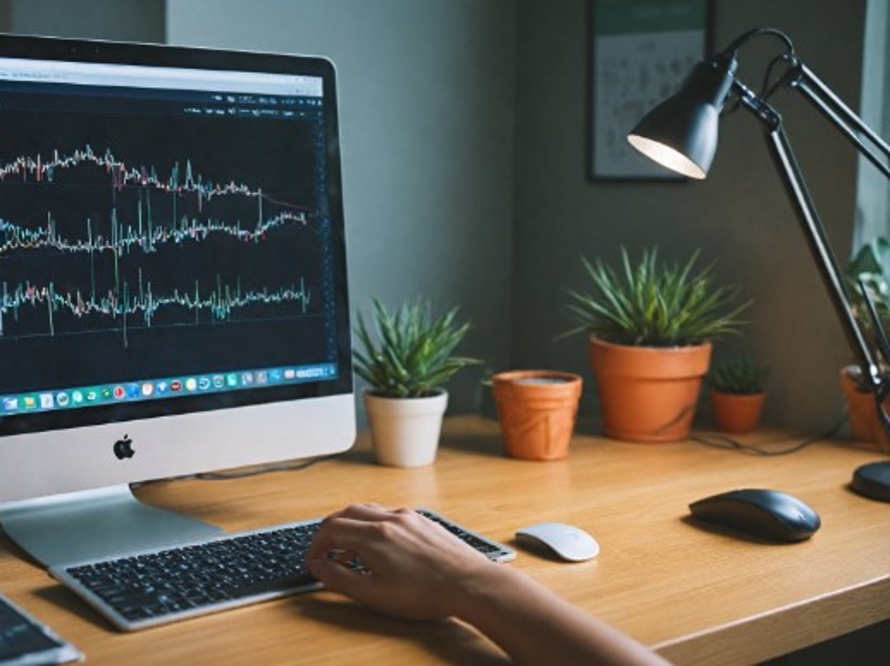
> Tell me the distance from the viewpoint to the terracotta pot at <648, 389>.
roughly 2.1 m
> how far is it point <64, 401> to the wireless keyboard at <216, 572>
roughly 0.2 m
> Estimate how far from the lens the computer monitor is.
roughly 1.7 m
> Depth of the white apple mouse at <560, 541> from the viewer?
roughly 1.7 m
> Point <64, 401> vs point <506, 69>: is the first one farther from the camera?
nope
